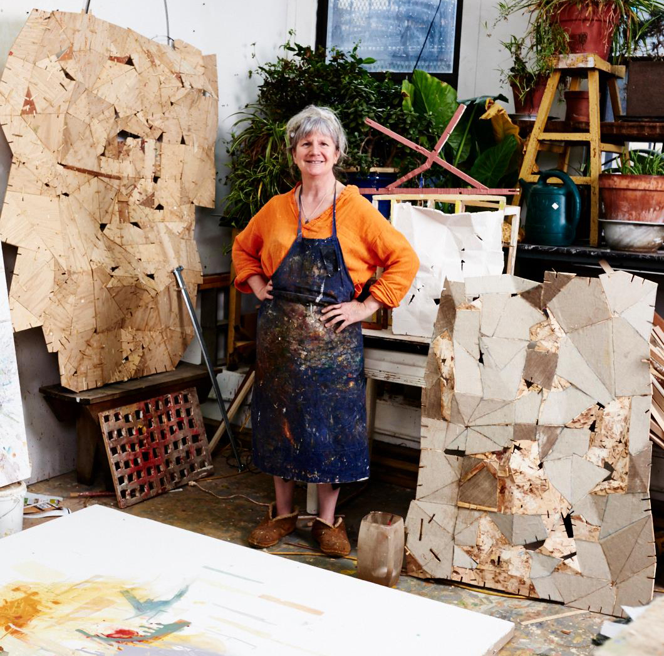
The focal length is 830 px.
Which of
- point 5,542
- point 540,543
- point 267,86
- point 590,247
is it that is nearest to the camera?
point 5,542

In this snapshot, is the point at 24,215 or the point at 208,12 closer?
the point at 24,215

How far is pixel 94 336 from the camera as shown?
3.56 metres

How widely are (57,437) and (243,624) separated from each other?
230 centimetres

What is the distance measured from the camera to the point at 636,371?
2697 mm

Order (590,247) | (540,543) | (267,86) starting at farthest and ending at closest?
(267,86), (590,247), (540,543)

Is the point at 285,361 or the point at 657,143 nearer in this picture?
the point at 285,361

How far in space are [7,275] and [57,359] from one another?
442 millimetres

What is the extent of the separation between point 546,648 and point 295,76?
2833 millimetres

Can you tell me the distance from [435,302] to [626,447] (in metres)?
0.91

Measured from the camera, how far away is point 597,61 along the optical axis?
3.57m

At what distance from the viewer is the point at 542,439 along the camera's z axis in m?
2.78

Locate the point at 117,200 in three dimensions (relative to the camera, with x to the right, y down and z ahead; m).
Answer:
(-0.95, -0.56, 3.65)

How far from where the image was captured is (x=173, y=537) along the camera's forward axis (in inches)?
84.7

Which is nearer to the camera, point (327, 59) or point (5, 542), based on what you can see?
point (5, 542)

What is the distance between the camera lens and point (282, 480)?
326cm

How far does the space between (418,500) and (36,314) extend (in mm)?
1670

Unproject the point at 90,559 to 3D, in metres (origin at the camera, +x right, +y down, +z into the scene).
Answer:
(-0.58, 0.56, 2.00)

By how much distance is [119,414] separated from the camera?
359 cm

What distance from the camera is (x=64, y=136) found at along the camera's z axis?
3.35 m

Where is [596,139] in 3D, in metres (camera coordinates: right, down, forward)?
(1.16, -0.83, 3.64)

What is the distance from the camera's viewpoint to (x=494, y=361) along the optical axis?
2814 mm

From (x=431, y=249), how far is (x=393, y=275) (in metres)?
0.28
